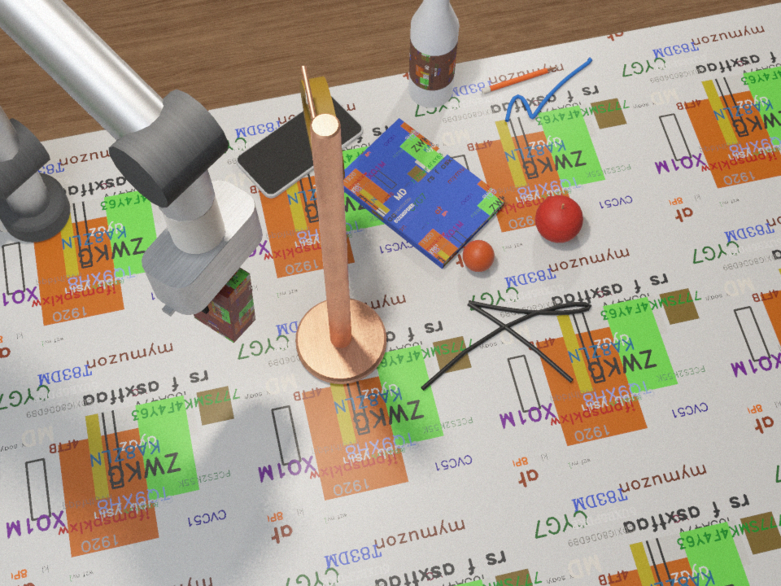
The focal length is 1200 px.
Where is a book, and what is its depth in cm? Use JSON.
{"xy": [421, 193], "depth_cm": 152.3}
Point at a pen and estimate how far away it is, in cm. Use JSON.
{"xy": [517, 80], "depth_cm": 160.6}
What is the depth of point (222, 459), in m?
1.387
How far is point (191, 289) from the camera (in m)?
1.062
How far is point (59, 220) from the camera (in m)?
1.491
